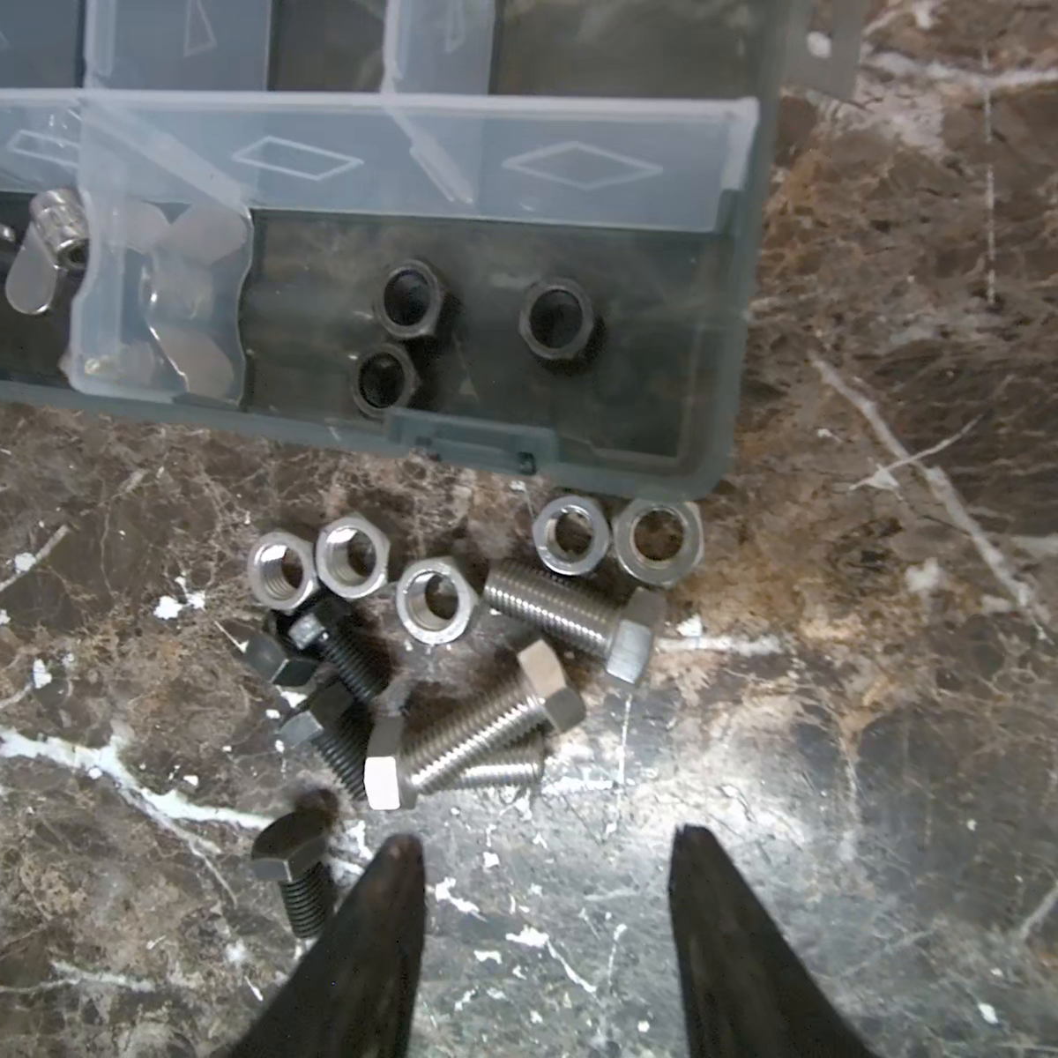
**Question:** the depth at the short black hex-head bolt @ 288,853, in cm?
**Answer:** 18.2 cm

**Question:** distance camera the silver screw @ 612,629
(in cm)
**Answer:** 15.6 cm

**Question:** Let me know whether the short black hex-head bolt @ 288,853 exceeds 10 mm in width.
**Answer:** yes

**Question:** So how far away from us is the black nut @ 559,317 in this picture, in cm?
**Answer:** 16.4 cm

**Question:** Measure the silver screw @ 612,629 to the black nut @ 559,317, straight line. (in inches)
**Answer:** 3.2 in

